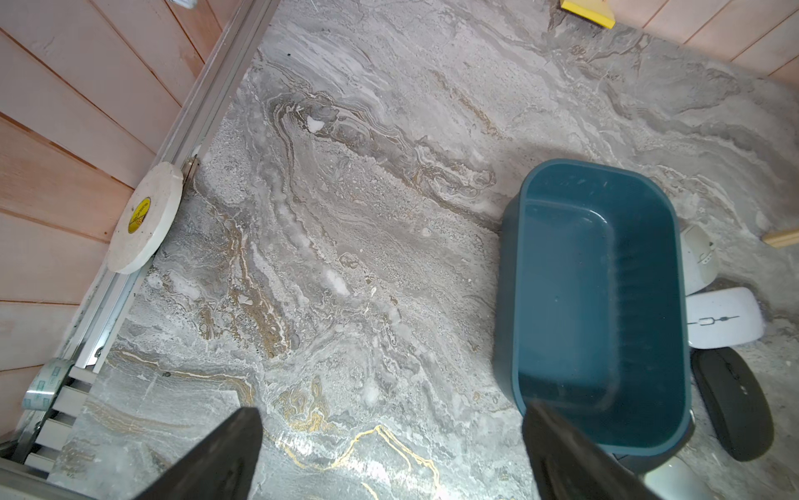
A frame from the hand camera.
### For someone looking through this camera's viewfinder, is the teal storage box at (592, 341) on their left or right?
right

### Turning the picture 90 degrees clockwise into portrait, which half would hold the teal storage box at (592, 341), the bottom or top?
bottom

